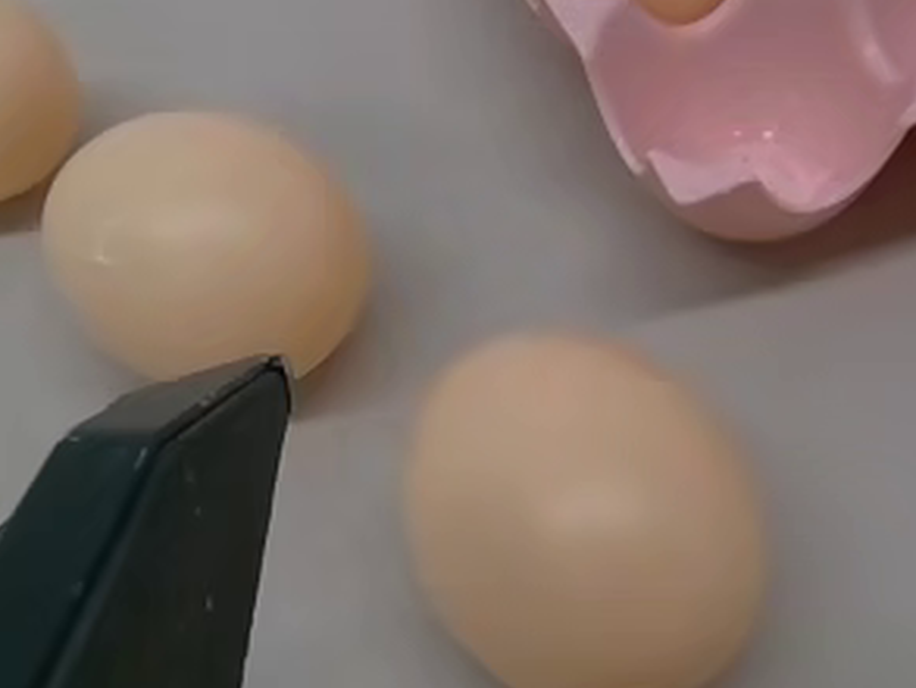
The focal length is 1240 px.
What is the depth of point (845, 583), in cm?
15.3
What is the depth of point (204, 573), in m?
0.08
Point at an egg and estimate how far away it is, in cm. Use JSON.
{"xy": [583, 505], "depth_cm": 13.0}
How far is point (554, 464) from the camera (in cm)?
13.2
